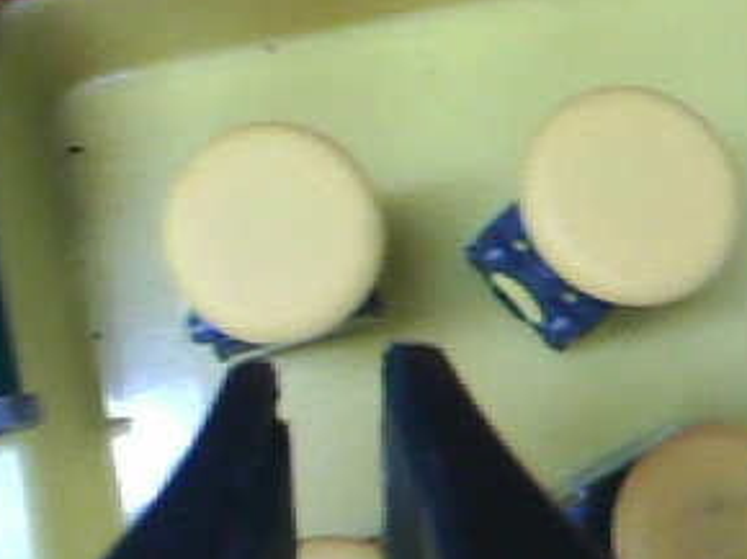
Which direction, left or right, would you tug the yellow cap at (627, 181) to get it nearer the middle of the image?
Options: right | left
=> left
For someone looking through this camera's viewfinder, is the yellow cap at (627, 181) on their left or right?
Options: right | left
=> right
